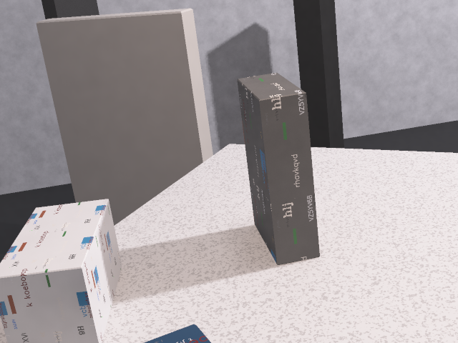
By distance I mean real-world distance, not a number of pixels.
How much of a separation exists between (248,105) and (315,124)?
2126 mm

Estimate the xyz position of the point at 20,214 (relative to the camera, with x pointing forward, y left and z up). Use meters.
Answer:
(2.792, 0.898, -0.186)

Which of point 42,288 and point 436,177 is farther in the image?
point 436,177

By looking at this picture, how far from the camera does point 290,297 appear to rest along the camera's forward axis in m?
0.542

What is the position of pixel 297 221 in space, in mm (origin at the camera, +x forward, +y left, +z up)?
(585, -62, -45)

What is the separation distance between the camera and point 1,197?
9.932ft

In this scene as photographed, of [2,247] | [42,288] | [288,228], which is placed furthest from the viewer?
[2,247]

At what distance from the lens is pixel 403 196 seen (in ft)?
2.315

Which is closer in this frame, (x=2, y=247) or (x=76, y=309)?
(x=76, y=309)

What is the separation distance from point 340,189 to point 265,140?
0.220 meters

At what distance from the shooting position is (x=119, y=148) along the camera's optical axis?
1.783 meters

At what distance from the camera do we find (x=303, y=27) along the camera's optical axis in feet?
8.398

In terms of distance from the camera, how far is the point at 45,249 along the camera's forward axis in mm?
519

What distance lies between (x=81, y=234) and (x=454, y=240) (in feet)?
1.105

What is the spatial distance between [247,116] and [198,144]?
3.437ft

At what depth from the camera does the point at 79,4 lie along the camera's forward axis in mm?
2037

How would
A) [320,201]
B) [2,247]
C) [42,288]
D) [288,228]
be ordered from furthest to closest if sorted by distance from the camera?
[2,247] → [320,201] → [288,228] → [42,288]

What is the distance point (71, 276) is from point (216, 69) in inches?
102.14

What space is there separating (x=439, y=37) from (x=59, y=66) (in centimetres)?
202.6

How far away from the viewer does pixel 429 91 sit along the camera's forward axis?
3201 millimetres

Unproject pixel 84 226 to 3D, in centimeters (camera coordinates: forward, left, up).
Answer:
(55.3, 12.3, -4.7)

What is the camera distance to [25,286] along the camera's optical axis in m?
0.485
